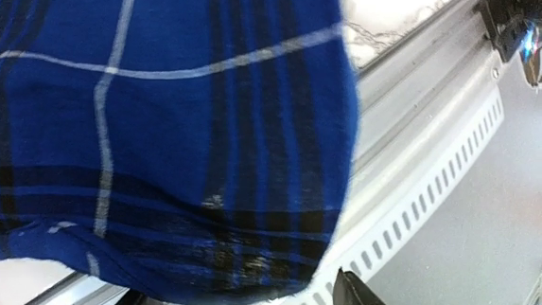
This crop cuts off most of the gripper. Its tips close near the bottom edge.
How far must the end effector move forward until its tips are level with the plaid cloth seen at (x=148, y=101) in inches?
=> 2.6
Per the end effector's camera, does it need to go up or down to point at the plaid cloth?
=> up
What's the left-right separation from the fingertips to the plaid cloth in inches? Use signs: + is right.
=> -1.7
